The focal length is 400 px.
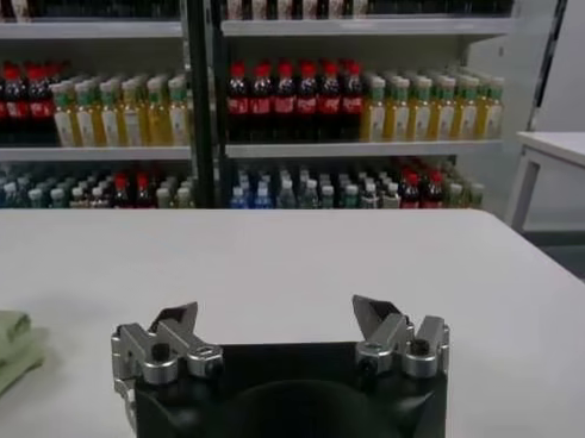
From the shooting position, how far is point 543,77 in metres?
1.153

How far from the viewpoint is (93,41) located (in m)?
1.369

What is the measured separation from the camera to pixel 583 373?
303mm

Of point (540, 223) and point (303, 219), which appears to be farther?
point (540, 223)

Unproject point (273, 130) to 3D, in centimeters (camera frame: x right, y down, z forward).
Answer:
(-6.3, -28.4, 127.2)

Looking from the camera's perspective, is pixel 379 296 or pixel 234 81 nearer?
pixel 379 296

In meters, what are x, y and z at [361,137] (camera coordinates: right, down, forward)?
(0.221, -0.264, 1.300)

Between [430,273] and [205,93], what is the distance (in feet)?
2.912

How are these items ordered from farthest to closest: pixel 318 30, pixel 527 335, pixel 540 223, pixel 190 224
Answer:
pixel 540 223 → pixel 318 30 → pixel 190 224 → pixel 527 335

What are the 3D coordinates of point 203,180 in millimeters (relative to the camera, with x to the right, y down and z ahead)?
(-272, -117, 1186)

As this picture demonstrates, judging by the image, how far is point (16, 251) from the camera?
449mm

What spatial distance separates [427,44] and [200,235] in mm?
1356

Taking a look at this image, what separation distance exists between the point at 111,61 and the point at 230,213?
1.169 metres

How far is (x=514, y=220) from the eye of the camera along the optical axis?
1.178m

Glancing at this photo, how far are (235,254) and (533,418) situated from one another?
310 mm

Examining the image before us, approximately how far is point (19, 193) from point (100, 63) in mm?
548

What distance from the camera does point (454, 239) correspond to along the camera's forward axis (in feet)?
1.649

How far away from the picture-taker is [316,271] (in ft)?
1.403

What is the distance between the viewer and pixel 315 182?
131.2cm

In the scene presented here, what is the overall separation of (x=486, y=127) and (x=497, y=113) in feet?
0.168

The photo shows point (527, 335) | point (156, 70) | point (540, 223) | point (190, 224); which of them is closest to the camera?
point (527, 335)

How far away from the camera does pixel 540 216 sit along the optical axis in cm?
213.3

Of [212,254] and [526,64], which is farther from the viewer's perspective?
[526,64]
